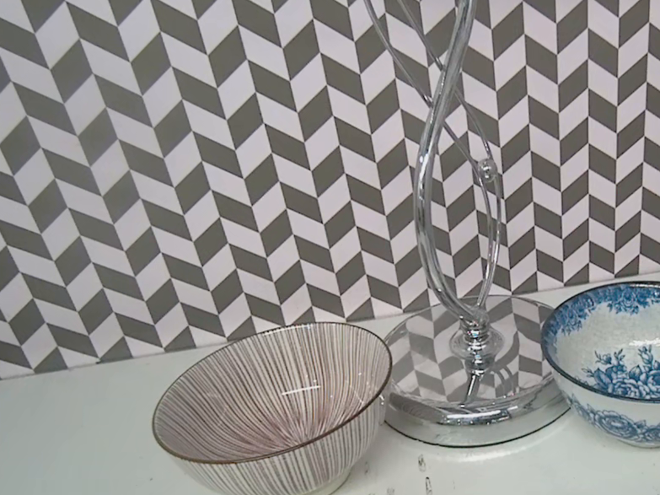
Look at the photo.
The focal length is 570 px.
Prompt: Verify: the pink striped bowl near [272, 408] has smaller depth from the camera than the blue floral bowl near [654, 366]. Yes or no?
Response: no

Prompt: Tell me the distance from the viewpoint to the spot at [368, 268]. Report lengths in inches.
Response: about 20.5 inches

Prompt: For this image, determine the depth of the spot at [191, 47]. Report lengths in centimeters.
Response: about 48.6 centimeters

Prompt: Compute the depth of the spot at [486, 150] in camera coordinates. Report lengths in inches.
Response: about 17.5 inches

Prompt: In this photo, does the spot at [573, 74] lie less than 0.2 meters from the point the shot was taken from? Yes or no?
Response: no

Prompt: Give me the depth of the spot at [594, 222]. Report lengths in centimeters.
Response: about 49.5 centimeters

